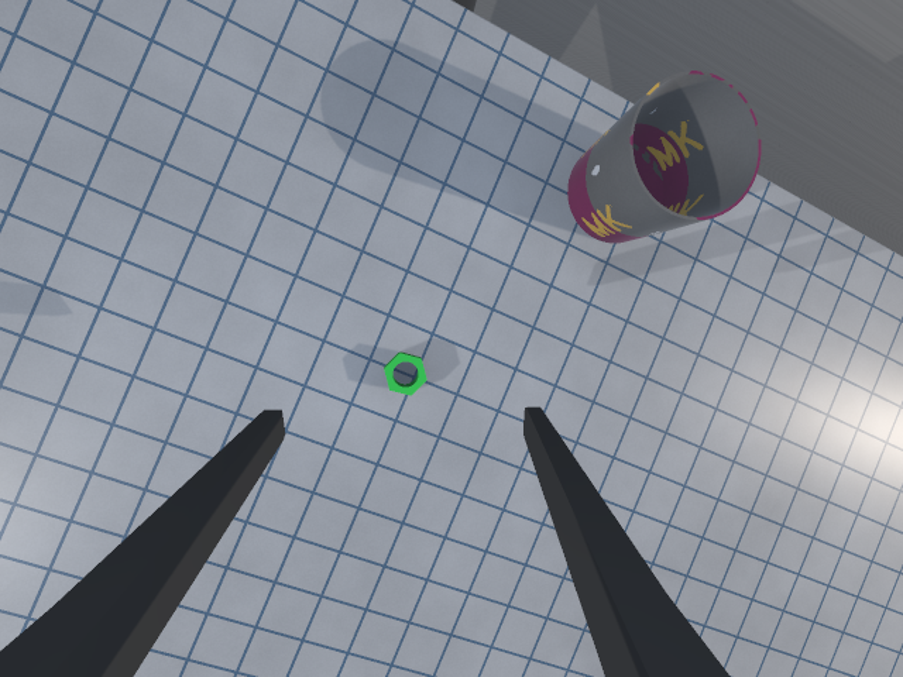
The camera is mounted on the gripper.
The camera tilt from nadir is 9 deg.
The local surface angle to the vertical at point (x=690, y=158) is 2 deg.
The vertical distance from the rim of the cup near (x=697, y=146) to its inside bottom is 46 mm.
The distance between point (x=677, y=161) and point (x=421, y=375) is 143 mm.
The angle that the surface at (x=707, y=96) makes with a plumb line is 1 deg.
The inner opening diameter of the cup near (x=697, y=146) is 47 mm.
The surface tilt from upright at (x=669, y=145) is 2 deg.
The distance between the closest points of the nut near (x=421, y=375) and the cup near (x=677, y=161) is 93 mm.
